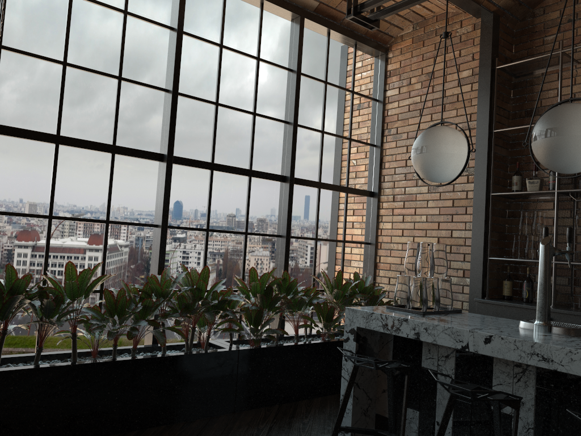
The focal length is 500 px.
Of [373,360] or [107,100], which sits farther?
[107,100]

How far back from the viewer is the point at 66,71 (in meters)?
3.52

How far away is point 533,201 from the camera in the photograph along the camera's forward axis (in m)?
4.56

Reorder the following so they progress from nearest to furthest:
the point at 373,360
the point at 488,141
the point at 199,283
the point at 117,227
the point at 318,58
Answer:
the point at 373,360 → the point at 199,283 → the point at 117,227 → the point at 488,141 → the point at 318,58

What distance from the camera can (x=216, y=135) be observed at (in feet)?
14.0

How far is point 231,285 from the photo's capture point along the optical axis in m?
4.36

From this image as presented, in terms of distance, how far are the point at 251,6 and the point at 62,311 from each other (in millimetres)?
3037

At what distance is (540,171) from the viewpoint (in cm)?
452

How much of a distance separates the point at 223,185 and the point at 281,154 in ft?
2.33

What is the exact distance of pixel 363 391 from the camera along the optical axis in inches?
117

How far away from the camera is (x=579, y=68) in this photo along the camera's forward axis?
4.35 metres

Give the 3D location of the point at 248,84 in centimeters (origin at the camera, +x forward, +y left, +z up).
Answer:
(449, 37, 119)

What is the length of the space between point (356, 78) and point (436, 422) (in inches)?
146

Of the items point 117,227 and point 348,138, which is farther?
point 348,138

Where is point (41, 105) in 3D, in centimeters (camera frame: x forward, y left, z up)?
(342, 169, 76)

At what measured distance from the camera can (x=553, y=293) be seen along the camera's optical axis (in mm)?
3995

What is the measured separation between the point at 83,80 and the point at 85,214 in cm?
95

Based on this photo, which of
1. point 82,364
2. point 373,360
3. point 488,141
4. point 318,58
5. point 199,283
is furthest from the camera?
point 318,58

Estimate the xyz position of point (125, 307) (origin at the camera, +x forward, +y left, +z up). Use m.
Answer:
(3.18, 1.05, -0.56)

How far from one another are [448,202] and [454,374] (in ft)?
7.92

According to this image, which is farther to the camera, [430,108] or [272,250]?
[430,108]

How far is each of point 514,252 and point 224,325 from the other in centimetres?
259

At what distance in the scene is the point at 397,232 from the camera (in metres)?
5.22
